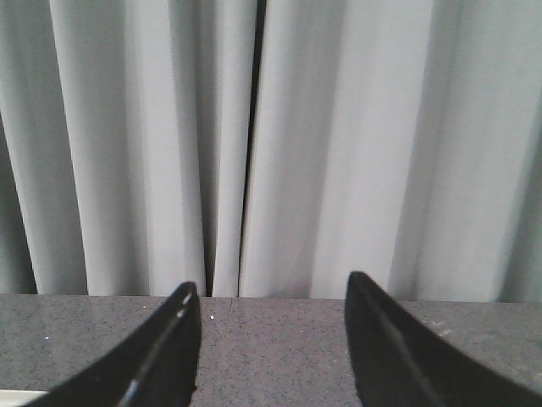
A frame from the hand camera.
the spot at x=142, y=240 ↔ the spot at x=16, y=213 distance (inches): 8.0
the spot at x=356, y=346 distance to camera (inches): 4.0
distance camera to the spot at x=16, y=213 (inches): 26.3
the spot at x=300, y=381 depth value (inches): 19.9
the spot at x=255, y=336 camera distance (inches): 22.9
the spot at x=163, y=58 camera depth (inches): 20.8
the spot at x=142, y=240 camera depth (inches): 26.4
